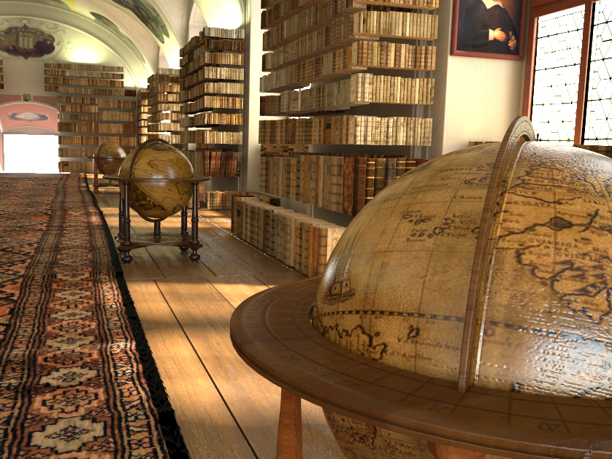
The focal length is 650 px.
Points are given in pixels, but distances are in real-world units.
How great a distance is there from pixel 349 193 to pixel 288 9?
3084 millimetres

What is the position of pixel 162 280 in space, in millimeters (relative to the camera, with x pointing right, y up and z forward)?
(-1450, -517, 6484)

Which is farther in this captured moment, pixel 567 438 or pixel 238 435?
pixel 238 435

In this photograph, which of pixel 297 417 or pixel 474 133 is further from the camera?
pixel 474 133

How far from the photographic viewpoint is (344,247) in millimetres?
1393

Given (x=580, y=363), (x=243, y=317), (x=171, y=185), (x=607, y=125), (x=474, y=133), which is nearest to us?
(x=580, y=363)

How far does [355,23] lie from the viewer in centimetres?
637

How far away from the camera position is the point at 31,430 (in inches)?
116

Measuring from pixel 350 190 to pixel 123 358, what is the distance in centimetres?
321

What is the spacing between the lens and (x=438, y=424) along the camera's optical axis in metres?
0.92

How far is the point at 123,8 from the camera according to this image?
23985 millimetres

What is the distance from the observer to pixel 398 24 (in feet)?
21.0

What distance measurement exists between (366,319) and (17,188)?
1891 centimetres

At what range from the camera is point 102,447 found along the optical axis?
282 cm

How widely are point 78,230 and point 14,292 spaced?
4197mm

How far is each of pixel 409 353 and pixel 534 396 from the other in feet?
0.70

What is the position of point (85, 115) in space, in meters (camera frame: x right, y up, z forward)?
(-9.89, 5.12, 28.73)

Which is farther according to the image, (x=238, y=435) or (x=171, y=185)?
(x=171, y=185)

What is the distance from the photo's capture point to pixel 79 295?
222 inches

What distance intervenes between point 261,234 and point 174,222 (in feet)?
11.5

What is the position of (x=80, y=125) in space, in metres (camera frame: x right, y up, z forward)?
(-10.12, 4.66, 28.73)

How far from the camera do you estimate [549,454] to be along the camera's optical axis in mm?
879

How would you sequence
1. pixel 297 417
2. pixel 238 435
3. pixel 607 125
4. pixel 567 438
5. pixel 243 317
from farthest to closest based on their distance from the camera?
pixel 607 125, pixel 238 435, pixel 297 417, pixel 243 317, pixel 567 438
